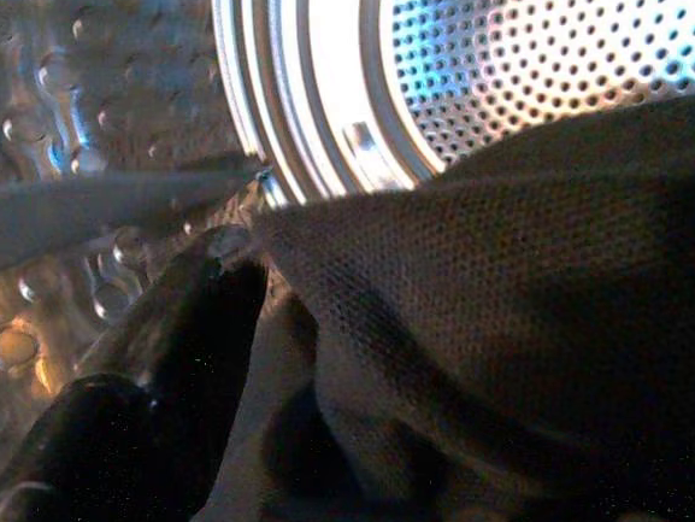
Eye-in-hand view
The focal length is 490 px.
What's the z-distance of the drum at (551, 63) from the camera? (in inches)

15.4 in

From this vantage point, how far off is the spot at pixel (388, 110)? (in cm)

46.2 cm

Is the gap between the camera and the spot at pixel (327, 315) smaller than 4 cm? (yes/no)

no

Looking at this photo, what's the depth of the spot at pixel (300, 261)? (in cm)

6.7 cm

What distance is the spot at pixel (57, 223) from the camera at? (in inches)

10.5 in

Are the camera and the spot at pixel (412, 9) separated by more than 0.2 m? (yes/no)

yes

